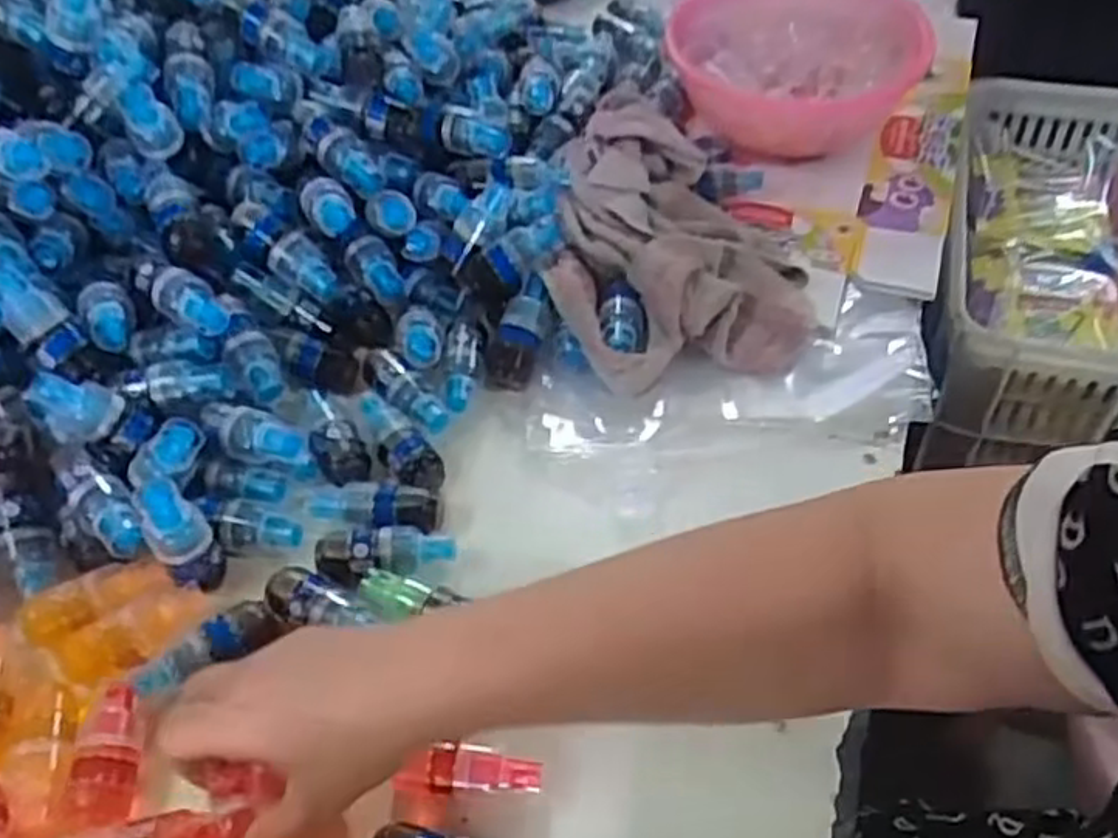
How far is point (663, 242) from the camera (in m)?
0.662
